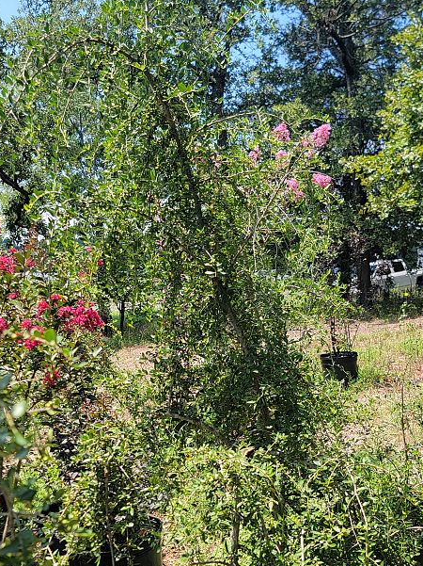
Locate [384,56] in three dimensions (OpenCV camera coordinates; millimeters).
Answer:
(4419, -5720, 15512)

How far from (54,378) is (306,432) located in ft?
3.64

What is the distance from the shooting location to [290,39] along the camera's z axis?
51.9ft

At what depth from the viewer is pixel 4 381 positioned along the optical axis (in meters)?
1.16

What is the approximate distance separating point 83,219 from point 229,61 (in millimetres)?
830

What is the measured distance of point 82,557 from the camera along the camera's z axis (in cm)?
326

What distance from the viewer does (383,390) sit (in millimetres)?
6210

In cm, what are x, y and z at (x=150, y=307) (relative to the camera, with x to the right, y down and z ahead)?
(-22, 9, 221)

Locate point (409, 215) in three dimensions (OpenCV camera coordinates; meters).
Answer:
(4.44, -1.51, 13.36)

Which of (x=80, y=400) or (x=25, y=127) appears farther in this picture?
(x=80, y=400)

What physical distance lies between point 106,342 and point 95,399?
0.31m

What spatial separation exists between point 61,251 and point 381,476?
1.43m

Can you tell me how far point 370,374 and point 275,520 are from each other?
16.9 feet

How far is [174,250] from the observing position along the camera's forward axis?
2165mm

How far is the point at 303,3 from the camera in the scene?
14.3m

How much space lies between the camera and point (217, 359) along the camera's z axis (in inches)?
85.1

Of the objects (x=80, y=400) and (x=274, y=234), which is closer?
(x=274, y=234)

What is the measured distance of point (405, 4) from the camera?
14.8 meters

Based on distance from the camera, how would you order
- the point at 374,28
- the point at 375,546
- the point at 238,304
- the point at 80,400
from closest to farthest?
the point at 375,546
the point at 238,304
the point at 80,400
the point at 374,28

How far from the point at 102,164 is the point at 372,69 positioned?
1502cm

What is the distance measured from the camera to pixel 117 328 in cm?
255

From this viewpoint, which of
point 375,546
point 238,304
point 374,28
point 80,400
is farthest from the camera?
point 374,28
